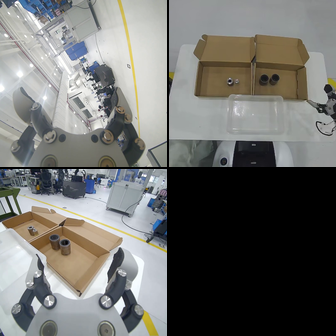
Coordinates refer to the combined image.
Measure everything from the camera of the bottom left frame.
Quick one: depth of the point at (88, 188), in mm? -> It's about 4436 mm away.
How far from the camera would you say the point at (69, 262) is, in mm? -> Close to 374 mm.
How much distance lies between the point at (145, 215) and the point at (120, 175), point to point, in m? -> It comes to 1.812 m.
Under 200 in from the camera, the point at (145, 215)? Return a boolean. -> true
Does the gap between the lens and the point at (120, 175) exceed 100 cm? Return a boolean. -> true
